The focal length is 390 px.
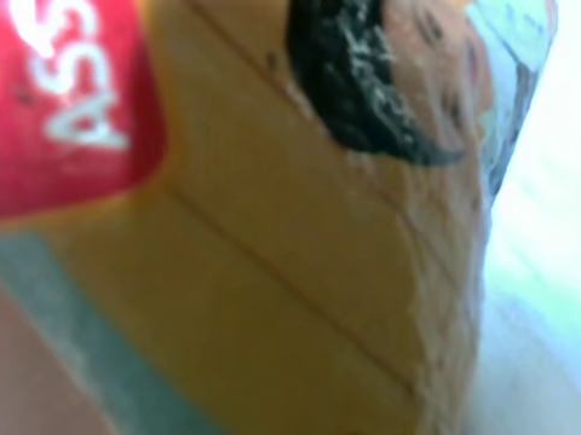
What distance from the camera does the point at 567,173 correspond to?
18.3cm

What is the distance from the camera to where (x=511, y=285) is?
223mm

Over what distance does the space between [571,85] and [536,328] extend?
135mm

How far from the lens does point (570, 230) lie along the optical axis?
189mm

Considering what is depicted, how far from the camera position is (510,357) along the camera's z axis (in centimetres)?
23.8

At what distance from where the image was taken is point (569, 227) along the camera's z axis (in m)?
0.190

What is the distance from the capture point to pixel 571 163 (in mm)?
180

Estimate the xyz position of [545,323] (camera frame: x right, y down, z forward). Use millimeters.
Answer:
(146, 61, 214)

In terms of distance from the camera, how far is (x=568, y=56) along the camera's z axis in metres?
0.167

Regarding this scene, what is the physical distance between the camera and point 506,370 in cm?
24.4

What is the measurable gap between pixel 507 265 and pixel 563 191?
5.4cm

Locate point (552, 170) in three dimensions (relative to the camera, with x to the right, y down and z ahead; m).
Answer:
(0.131, -0.023, 0.187)

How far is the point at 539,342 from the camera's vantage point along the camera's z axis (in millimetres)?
221

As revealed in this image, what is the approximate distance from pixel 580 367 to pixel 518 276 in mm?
59

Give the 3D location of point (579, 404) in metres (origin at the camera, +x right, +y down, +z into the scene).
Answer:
(0.166, 0.108, 0.214)

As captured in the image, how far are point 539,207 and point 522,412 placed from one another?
0.142 metres
